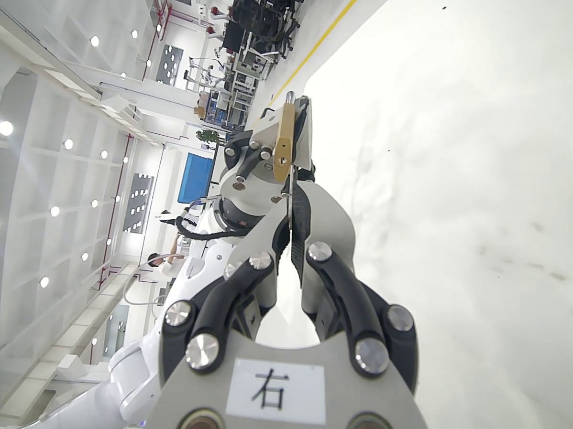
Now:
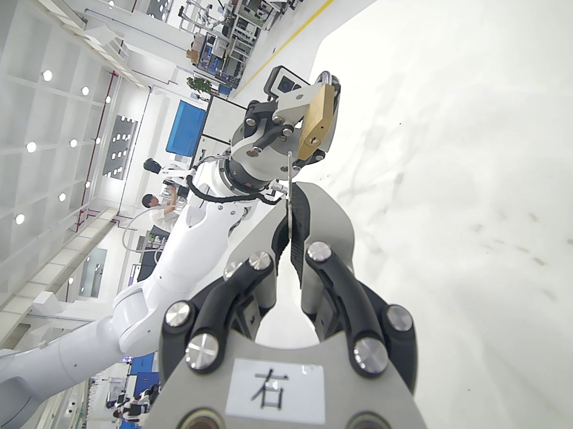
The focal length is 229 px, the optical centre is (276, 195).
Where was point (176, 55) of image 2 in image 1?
[185, 113]
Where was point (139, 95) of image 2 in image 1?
[154, 153]
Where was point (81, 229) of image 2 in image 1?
[103, 287]
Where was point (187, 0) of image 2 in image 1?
[190, 64]
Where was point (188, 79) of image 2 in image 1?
[197, 132]
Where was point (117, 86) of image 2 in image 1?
[133, 146]
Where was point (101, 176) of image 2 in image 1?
[121, 232]
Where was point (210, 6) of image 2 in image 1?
[211, 67]
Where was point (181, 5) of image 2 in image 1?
[185, 70]
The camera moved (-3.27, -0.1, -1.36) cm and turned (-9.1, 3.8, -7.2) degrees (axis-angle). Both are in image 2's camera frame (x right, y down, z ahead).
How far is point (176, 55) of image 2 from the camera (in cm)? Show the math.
Same point in image 1: (185, 113)
Lens distortion: small
Without the rotation = (185, 113) rotated by (9.1, -3.8, 7.2) degrees = (174, 53)
Disparity in x = 174 − 176 = -2 px, too small to triangulate
Depth ≈ 623.0 cm
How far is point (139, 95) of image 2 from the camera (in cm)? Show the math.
Same point in image 1: (154, 153)
Lens distortion: small
Without the rotation = (154, 153) rotated by (9.1, -3.8, 7.2) degrees = (136, 94)
Disparity in x = 136 − 139 = -3 px, too small to triangulate
Depth ≈ 623.0 cm
